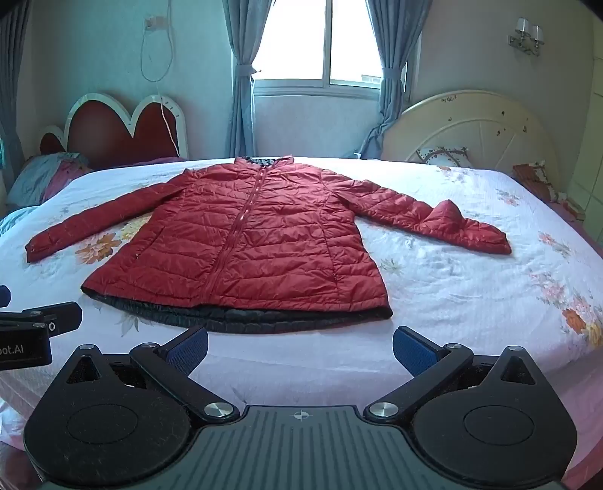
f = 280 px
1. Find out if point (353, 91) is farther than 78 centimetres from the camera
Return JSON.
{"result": true}
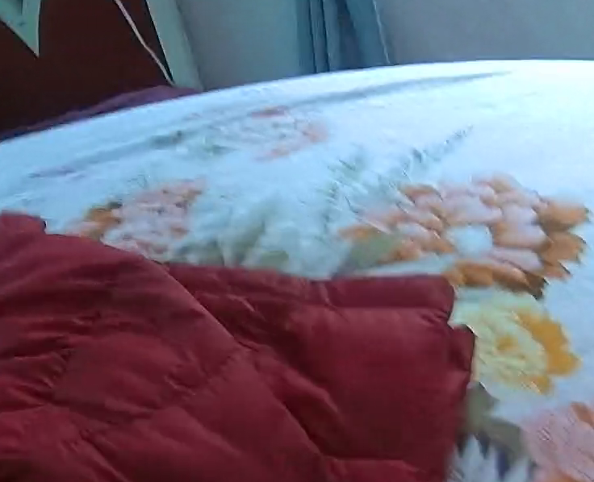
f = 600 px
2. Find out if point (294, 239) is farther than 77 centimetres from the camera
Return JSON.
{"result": false}
